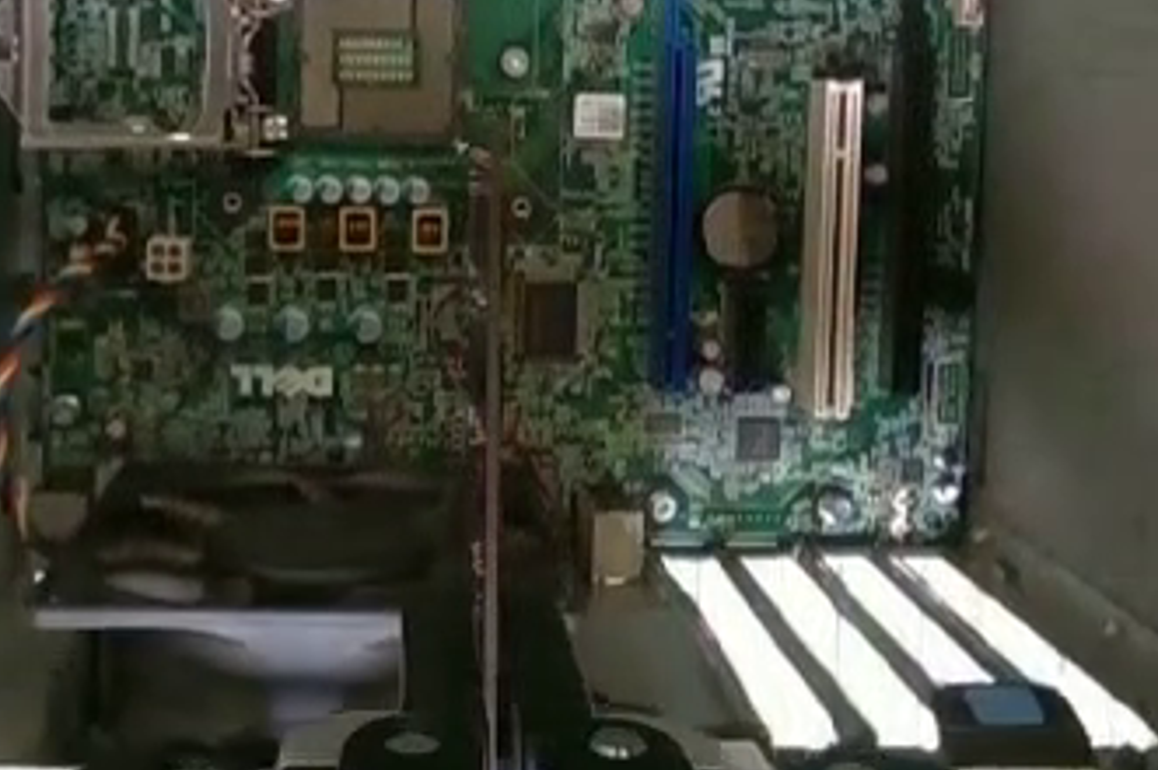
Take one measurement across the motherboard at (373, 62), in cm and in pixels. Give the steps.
True size ~ 24.5 cm
Endpoints: (10, 55), (979, 76)
Size in pixels = sqrt((979 - 10)**2 + (76 - 55)**2) = 969 px
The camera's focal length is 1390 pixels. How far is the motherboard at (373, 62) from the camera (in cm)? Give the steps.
Distance = focal length * true size / size in pixels = 1390 * 24.5 / 969 = 35.1 cm
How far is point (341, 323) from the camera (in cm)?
36.1
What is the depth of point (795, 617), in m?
0.319
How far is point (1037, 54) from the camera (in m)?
0.337
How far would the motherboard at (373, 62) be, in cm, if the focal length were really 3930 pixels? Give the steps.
Distance = focal length * true size / size in pixels = 3930 * 24.5 / 969 = 99.4 cm
